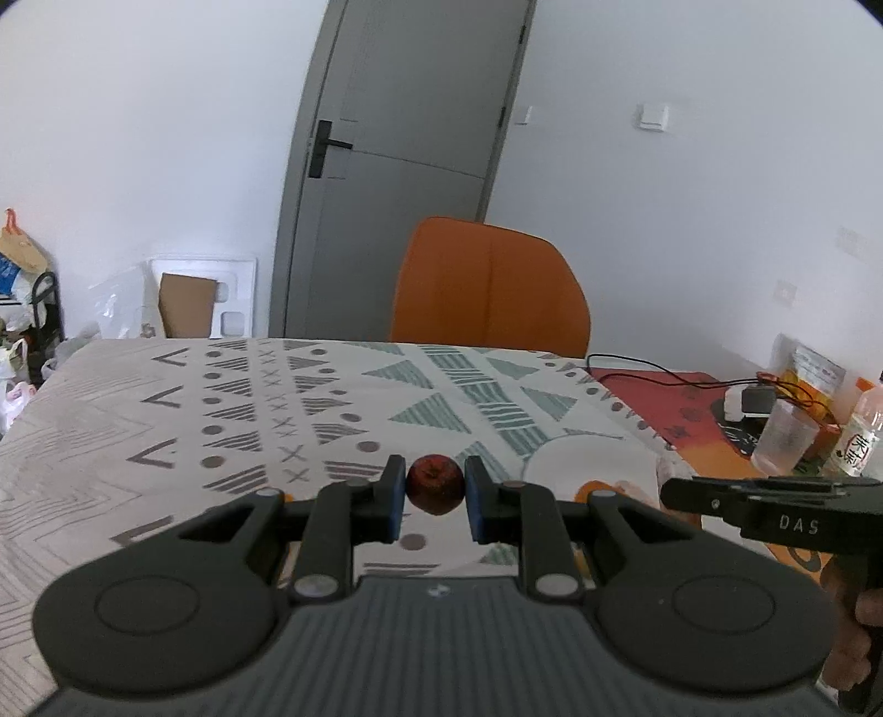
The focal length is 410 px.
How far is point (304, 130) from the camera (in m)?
1.333
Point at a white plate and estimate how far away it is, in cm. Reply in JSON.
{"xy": [585, 469], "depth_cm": 34.4}
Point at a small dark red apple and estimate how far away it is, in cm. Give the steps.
Position in the image: (435, 484)
Endpoints: (435, 454), (435, 515)
Size in the image = 515 - 454 = 61 px
Physical size ≈ 2.1 cm
Distance = focal length * physical size / size in the image = 410 * 2.1 / 61 = 14.1 cm
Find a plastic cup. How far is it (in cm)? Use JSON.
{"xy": [783, 435], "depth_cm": 42.3}
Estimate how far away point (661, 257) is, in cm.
97.7
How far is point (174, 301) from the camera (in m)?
1.378
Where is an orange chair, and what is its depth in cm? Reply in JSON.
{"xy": [488, 287], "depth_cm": 87.6}
